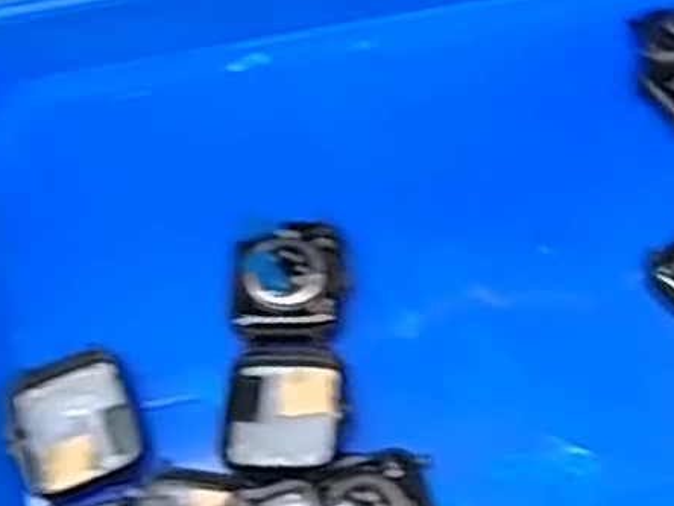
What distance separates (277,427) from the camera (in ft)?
1.116

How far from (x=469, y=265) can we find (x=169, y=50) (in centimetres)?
13.8

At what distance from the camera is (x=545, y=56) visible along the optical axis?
1.363 feet

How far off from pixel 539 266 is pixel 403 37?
0.395 feet

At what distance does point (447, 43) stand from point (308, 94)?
6.0 cm

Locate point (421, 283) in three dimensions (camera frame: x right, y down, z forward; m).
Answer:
(0.028, 0.010, 0.364)

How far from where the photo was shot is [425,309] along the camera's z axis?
35.9cm

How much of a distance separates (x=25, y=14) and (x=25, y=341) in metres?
0.119

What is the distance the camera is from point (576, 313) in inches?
13.90

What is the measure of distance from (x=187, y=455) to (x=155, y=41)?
160 mm

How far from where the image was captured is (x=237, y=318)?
352 millimetres

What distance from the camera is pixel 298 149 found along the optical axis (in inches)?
15.90

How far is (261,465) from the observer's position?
33.2cm

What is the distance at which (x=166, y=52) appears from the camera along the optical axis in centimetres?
41.2

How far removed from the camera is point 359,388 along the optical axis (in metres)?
0.344

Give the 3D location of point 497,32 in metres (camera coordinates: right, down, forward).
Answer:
(0.063, -0.086, 0.431)

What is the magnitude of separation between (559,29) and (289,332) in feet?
0.545

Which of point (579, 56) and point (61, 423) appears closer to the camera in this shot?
point (61, 423)

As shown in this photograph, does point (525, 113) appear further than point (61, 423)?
Yes

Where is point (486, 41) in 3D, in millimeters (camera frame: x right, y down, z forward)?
(58, -82, 429)

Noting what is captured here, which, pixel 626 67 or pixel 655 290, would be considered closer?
pixel 655 290
